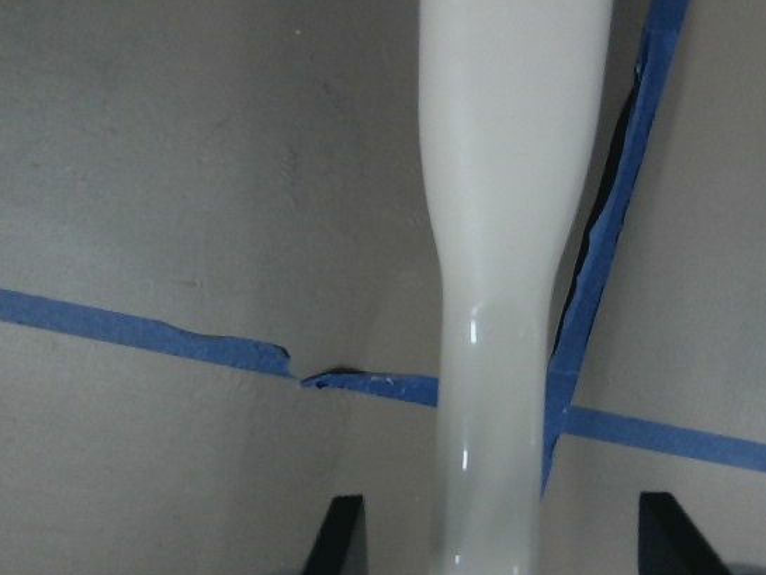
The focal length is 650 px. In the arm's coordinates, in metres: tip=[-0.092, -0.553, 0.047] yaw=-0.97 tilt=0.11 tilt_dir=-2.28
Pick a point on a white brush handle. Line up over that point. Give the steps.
White brush handle: pixel (513, 20)
Where the gripper would land: (502, 528)
Error right in the image ≈ 0.003 m
Error up in the image ≈ 0.117 m
Image right, in the arm's axes = (cos(yaw), sin(yaw)) = (cos(-0.97), sin(-0.97)) = (0.565, -0.825)
Image up, in the arm's axes = (-sin(yaw), cos(yaw)) = (0.825, 0.565)
Move = error right · image right + error up · image up = 0.003 · (0.565, -0.825) + 0.117 · (0.825, 0.565) = (0.098, 0.064) m
New position = tip + move = (-0.092, -0.553) + (0.098, 0.064) = (0.006, -0.489) m
Length of the move = √(0.098² + 0.064²) = 0.117 m
Already lined up (within 0.02 m)? 0.117 ≥ 0.02, so no
